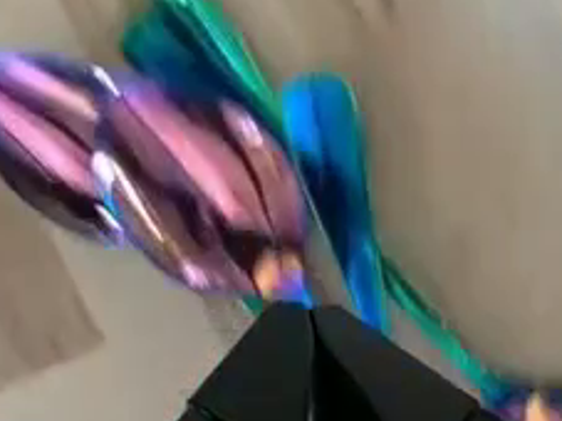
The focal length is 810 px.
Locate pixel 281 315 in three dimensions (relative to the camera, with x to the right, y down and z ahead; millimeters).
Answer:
(0, 13, 100)

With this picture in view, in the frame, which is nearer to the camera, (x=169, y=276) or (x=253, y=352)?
(x=253, y=352)

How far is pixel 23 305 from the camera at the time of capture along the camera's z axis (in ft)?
0.831

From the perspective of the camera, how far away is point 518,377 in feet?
0.766

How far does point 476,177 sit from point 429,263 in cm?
2.8

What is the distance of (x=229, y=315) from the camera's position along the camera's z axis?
243mm

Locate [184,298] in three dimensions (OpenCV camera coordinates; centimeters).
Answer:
(-3.0, 2.7, 24.3)

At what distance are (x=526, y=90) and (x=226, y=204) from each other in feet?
0.275

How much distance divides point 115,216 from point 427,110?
90mm

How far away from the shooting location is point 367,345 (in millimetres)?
91

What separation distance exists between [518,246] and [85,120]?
123 millimetres

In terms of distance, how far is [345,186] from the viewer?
0.221 meters

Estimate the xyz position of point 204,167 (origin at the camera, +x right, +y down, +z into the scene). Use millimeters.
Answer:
(-20, -11, 211)

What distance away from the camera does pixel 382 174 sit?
22.4cm

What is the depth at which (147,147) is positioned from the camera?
21.1cm

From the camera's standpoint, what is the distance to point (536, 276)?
225 millimetres

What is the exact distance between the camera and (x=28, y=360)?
10.17 inches

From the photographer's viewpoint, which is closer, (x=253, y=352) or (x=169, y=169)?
(x=253, y=352)

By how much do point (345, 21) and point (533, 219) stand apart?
7.4 cm

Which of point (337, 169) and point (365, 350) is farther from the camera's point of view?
point (337, 169)
